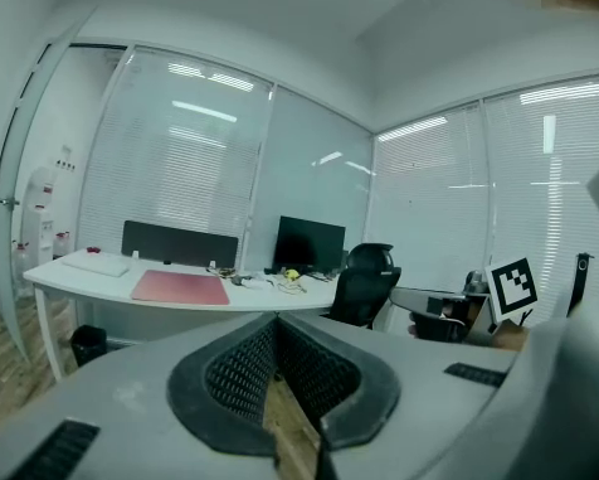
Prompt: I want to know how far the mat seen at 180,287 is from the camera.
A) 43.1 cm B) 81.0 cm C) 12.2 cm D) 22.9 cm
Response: B

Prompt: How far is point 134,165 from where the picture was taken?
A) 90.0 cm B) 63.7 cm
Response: A

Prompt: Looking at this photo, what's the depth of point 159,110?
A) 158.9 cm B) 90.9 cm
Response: B

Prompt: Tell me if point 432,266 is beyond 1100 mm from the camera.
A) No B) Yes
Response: B

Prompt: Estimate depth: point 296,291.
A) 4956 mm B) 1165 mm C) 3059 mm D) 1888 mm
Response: B

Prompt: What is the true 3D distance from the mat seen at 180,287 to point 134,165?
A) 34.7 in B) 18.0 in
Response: A

